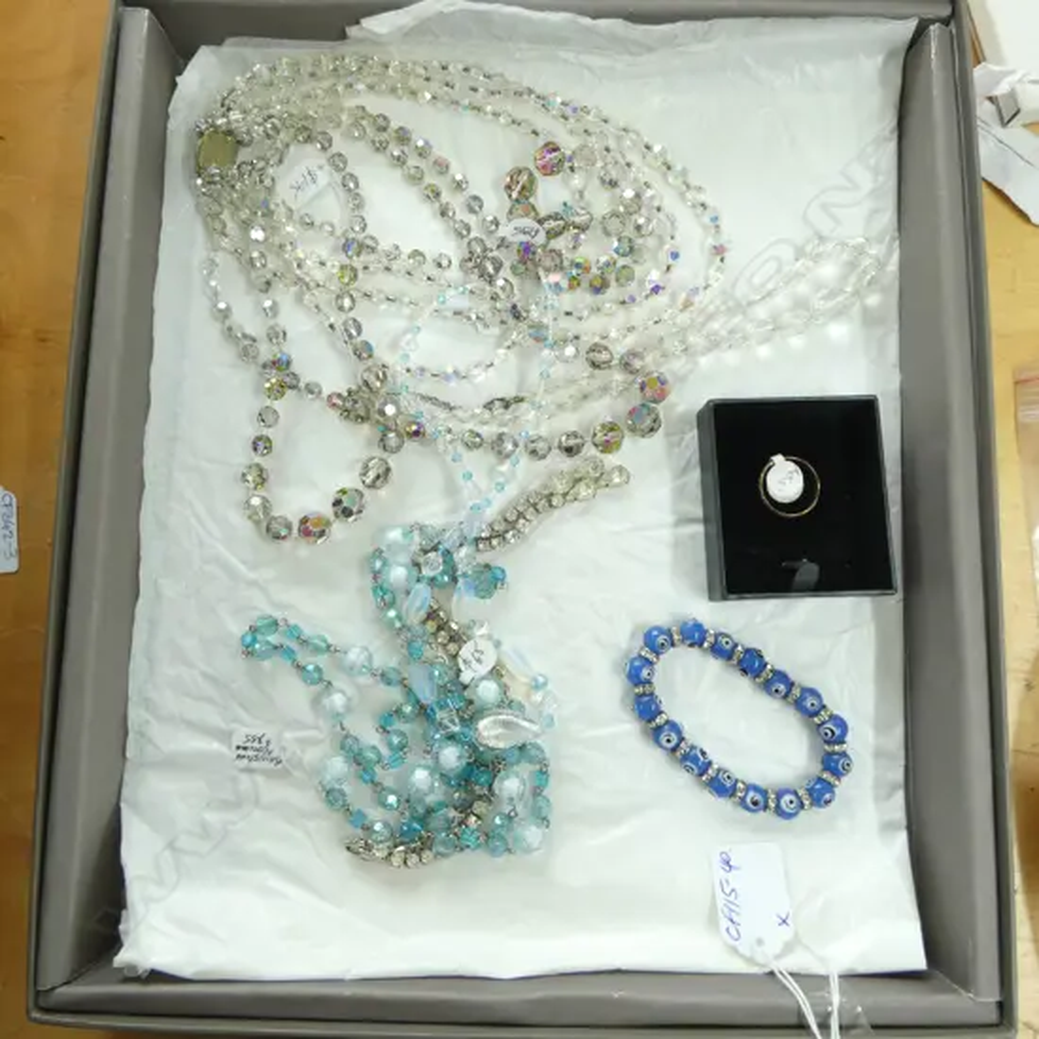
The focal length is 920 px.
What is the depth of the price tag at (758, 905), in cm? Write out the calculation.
Edge pixels: (750, 843), (766, 968)
Physical span ≈ 4.1 cm
Apparent span = √((766 - 750)² + (968 - 843)²) = 126 px
Distance from the camera = focal length · physical span / apparent span = 920 · 4.1 / 126 = 29.9 cm
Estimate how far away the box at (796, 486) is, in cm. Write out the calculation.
Edge pixels: (795, 397), (795, 596)
Physical span ≈ 6.7 cm
Apparent span = 596 - 397 = 199 px
Distance from the camera = focal length · physical span / apparent span = 920 · 6.7 / 199 = 31.0 cm
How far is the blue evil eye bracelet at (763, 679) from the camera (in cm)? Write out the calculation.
Edge pixels: (630, 654), (836, 794)
Physical span ≈ 8.7 cm
Apparent span = √((836 - 630)² + (794 - 654)²) = 249 px
Distance from the camera = focal length · physical span / apparent span = 920 · 8.7 / 249 = 32.1 cm
